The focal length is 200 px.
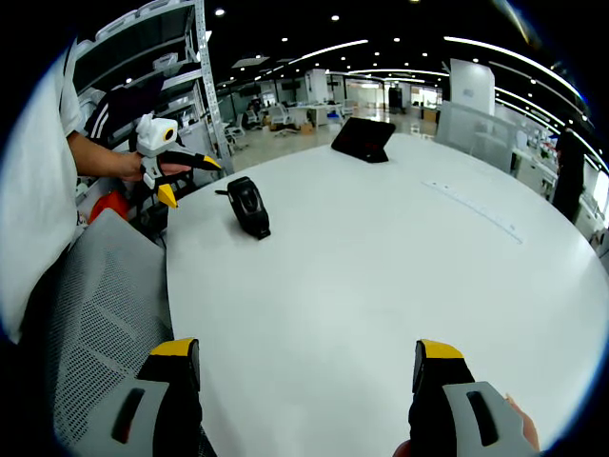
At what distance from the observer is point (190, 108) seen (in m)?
1.49

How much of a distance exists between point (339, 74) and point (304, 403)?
644.4 cm

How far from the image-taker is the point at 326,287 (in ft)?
0.78

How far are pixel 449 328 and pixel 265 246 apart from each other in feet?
0.91

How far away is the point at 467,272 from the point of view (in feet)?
0.73

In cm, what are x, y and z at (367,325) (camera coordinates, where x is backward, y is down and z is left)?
(-19.5, 8.9, -6.4)

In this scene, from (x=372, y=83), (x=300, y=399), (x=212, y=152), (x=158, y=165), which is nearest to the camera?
(x=300, y=399)

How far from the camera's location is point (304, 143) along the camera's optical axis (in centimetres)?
326.0

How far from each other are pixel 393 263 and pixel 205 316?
10.06 inches

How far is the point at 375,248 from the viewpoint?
0.28 metres

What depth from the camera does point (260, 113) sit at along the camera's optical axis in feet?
13.70

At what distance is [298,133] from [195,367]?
442.8cm

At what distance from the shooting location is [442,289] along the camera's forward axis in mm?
211

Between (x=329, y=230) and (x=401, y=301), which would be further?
(x=329, y=230)

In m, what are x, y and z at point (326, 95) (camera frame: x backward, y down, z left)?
(-4.537, -4.077, -0.550)

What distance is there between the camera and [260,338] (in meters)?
0.19

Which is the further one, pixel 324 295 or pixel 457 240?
pixel 457 240

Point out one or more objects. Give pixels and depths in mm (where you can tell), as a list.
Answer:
- long ruler (482, 209)
- dark tablet-like stand (363, 140): 562 mm
- tape measure (249, 206): 300 mm
